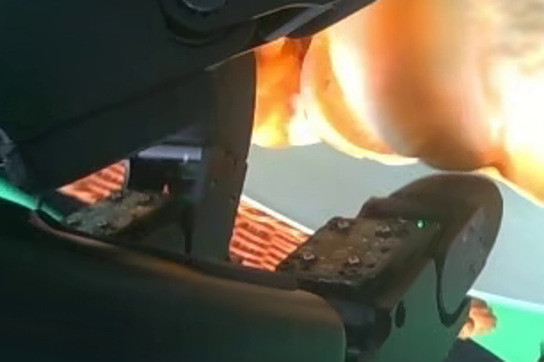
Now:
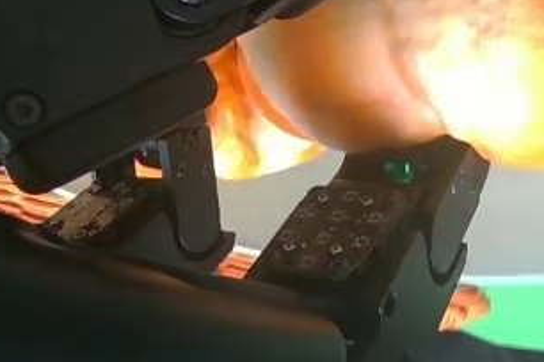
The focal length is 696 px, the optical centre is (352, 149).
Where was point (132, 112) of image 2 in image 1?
on the gripper
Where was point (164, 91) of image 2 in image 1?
on the gripper
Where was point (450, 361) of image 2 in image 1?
out of view
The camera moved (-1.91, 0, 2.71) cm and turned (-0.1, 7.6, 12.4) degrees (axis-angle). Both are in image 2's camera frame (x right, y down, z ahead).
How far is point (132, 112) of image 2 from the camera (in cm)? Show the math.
In image 1: it moves with the camera, so can't triangulate
Depth by eye ≈ 8.0 cm
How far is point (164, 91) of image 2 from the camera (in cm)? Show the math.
In image 1: it moves with the camera, so can't triangulate
Depth by eye ≈ 8.3 cm
